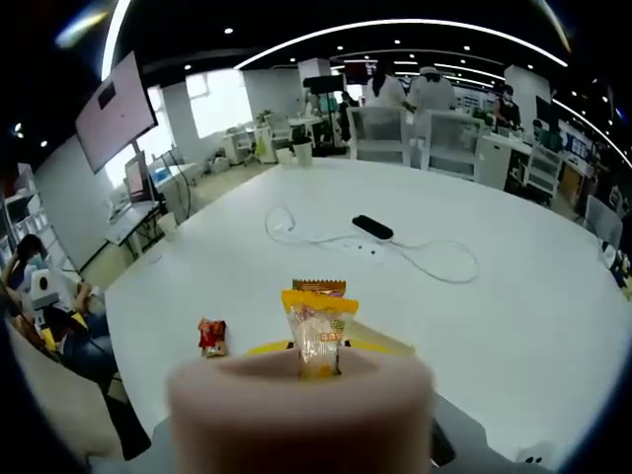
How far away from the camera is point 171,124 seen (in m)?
3.12

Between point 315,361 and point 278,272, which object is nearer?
point 315,361

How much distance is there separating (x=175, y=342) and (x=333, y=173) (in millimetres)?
805

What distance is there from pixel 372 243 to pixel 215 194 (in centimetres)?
316.7

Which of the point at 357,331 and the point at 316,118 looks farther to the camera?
the point at 316,118

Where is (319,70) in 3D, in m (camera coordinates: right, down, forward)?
(-0.004, -4.803, 4.312)

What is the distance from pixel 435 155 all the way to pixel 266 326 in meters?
1.61

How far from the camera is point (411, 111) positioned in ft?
4.28

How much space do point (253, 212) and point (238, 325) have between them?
41.8 cm

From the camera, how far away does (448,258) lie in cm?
39.1

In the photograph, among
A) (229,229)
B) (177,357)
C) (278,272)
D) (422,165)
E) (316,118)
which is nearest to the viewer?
(177,357)

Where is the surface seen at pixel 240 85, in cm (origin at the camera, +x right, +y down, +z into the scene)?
(-200.7, -402.8, 388.9)

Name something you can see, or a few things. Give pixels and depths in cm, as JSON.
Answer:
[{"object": "snack packet", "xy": [318, 331], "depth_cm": 11.1}]

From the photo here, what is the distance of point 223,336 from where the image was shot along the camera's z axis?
1.033ft

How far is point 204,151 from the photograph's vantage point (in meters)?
3.99

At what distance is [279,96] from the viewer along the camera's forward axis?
480.7 cm

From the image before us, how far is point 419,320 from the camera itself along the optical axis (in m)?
0.30

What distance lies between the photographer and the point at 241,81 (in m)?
3.85
